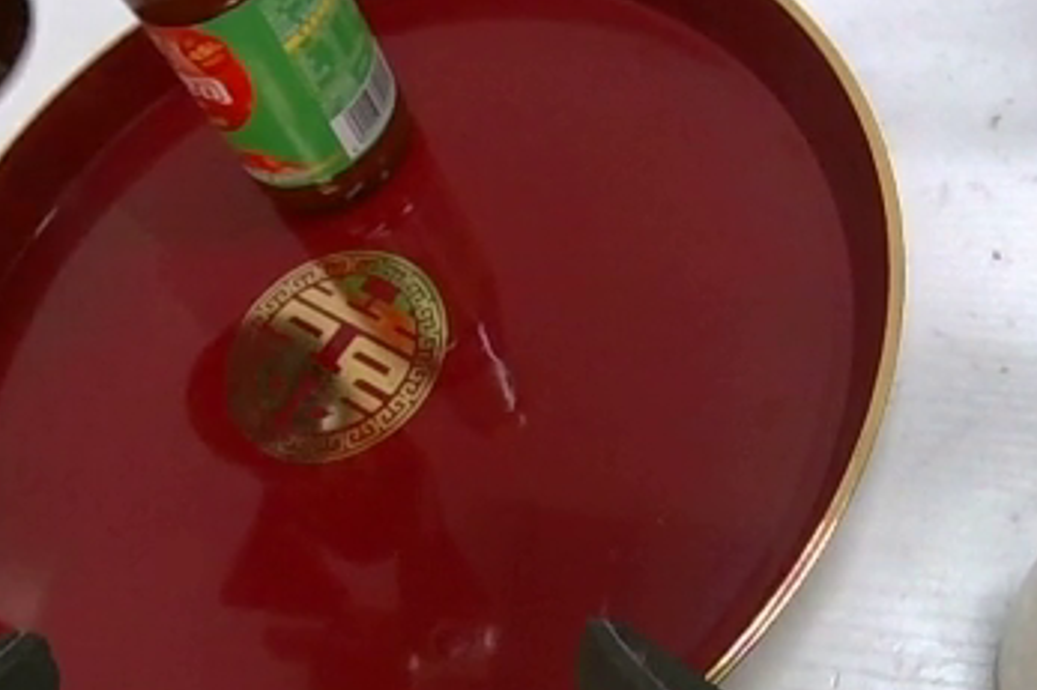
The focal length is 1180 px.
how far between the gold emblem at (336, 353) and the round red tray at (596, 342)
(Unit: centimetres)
My estimate is 7.5 centimetres.
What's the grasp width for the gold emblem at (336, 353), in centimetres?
Maybe 6.8 centimetres.
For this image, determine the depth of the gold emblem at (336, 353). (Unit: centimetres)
The depth is 34.0 centimetres.
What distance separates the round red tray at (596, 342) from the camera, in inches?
About 12.1 inches.
